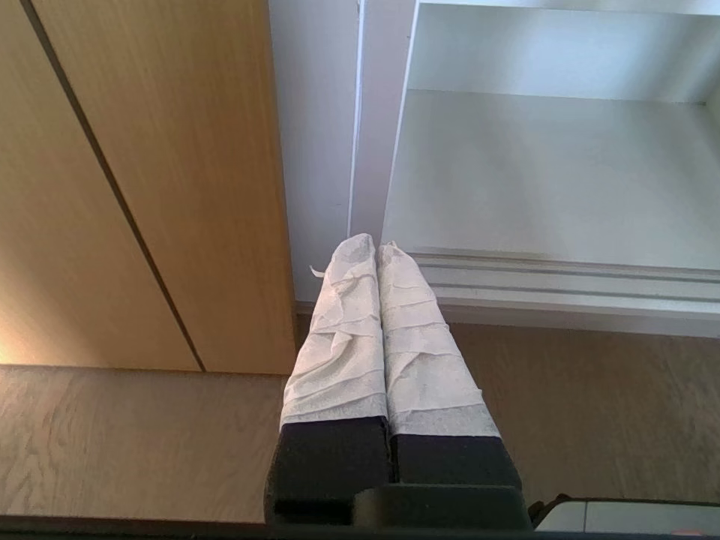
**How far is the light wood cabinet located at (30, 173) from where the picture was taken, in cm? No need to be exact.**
42

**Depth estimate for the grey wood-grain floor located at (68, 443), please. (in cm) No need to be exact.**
71

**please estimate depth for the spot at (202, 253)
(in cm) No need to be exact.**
52

